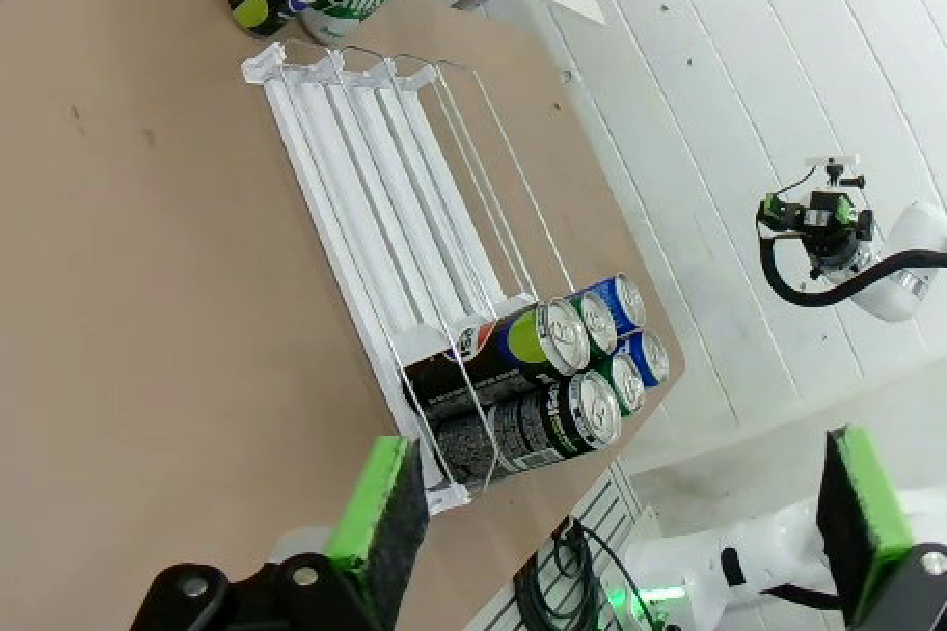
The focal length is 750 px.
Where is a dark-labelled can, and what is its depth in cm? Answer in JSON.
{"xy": [570, 420], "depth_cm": 48.8}
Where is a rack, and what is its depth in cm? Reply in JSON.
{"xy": [368, 129], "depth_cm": 66.8}
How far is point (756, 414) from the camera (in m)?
1.940
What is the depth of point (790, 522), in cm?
90.4
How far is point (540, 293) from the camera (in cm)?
82.5
